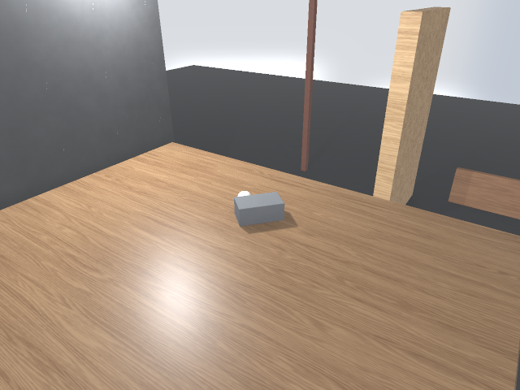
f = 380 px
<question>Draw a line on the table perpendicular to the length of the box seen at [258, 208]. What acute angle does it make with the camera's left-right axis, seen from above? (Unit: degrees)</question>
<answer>76</answer>
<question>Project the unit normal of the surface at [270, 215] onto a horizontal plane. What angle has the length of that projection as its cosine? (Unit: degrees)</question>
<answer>0</answer>
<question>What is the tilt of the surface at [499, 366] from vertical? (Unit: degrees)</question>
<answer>90</answer>
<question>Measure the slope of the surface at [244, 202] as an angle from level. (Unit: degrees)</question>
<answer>0</answer>
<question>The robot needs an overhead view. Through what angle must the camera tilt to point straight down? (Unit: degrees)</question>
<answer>62</answer>
